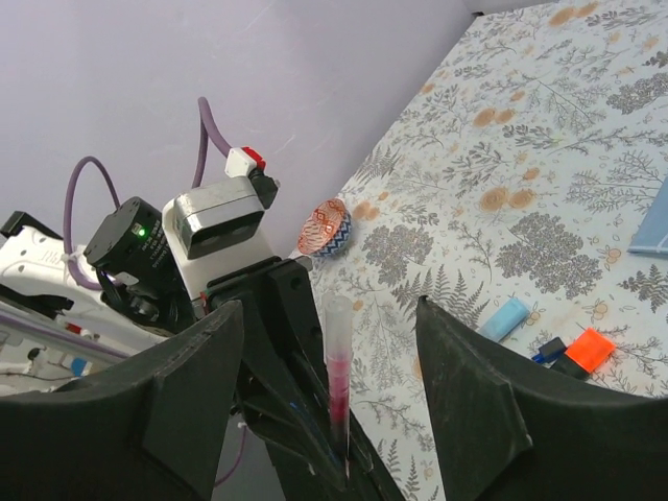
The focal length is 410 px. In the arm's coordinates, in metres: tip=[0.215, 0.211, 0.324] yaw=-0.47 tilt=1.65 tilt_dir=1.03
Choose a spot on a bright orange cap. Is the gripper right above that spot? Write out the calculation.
Bright orange cap: pixel (590, 350)
Spot straight below the gripper: (612, 500)
Gap right in the image ≈ 0.036 m (measured parallel to the ground, though from here the point appears left of the landing spot)
Gap up in the image ≈ 0.106 m
Image right, in the arm's axes = (cos(yaw), sin(yaw)) = (cos(-0.47), sin(-0.47)) = (0.892, -0.453)
Image up, in the arm's axes = (-sin(yaw), cos(yaw)) = (0.453, 0.892)
Move = gap right × image right + gap up × image up = 0.036 × (0.892, -0.453) + 0.106 × (0.453, 0.892) = (0.080, 0.078) m
Goal = tip + move = (0.215, 0.211) + (0.080, 0.078) = (0.295, 0.289) m
Distance to move = √(0.080² + 0.078²) = 0.112 m
Lined up (within 0.02 m)? 0.112 ≥ 0.02, so no
